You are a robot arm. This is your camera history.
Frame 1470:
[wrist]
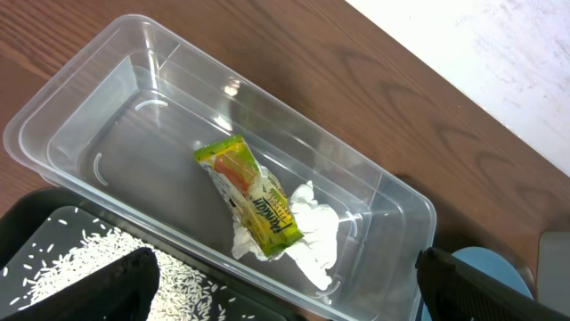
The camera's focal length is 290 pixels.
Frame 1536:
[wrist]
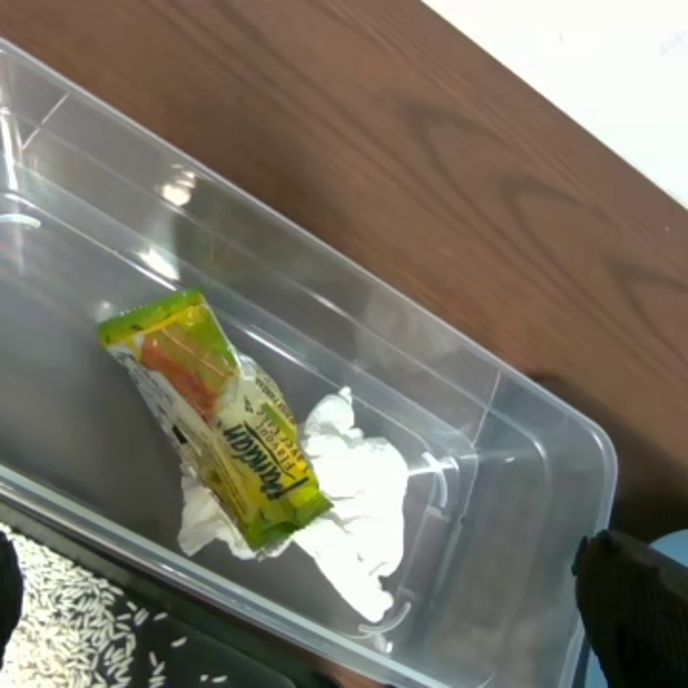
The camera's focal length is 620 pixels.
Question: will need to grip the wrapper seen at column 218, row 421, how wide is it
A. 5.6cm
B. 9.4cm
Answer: A.

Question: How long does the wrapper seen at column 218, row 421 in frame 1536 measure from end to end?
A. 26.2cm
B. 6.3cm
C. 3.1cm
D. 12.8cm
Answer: D.

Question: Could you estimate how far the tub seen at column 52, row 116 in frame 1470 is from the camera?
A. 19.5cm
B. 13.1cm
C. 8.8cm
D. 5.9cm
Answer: A.

